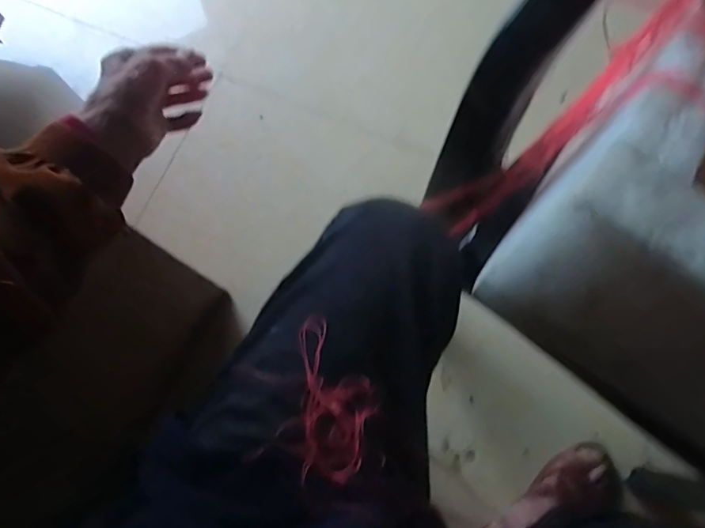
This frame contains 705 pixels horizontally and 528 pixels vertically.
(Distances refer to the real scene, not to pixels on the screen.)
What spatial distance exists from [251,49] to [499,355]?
67.7 centimetres

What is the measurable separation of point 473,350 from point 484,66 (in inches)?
18.56

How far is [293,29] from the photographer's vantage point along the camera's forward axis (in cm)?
91.8

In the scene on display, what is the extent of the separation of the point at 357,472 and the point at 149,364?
1.113 ft

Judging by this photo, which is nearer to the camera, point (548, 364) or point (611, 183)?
point (611, 183)

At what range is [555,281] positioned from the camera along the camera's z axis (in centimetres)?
28.1

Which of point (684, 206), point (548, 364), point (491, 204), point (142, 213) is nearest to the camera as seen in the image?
point (684, 206)

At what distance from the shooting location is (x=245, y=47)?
2.783ft

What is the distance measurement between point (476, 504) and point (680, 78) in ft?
1.90

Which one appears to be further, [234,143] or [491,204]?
[234,143]

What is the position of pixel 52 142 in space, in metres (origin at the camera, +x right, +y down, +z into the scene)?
(-0.194, -0.079, 0.306)

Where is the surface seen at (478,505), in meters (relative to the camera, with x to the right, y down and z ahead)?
(0.166, 0.321, 0.631)

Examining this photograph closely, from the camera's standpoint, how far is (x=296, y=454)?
0.838ft

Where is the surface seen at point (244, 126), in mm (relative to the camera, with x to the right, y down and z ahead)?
(-173, -221, 760)

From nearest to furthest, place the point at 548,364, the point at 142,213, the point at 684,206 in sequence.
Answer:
1. the point at 684,206
2. the point at 548,364
3. the point at 142,213

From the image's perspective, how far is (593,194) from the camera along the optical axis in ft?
0.68

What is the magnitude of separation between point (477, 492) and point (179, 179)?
63.1cm

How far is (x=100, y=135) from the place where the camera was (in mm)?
324

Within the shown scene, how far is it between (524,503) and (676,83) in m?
0.53

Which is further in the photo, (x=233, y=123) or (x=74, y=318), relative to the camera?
(x=233, y=123)

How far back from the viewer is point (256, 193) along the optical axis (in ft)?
2.50

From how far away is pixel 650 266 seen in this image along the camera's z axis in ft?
0.68

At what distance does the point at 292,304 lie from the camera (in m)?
0.30
